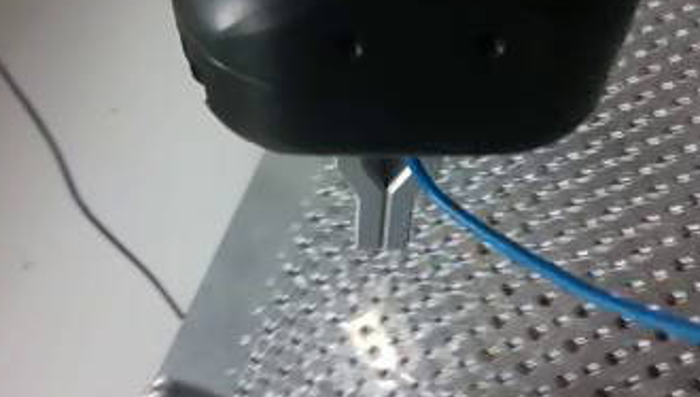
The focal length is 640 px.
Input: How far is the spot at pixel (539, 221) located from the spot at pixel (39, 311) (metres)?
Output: 1.21
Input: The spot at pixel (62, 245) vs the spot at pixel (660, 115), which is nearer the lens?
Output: spot at pixel (660, 115)
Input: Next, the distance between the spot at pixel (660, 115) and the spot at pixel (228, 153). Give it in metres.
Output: 1.05
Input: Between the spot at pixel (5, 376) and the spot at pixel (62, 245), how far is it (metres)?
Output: 0.28
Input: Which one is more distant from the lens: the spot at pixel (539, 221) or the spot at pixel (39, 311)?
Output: spot at pixel (39, 311)
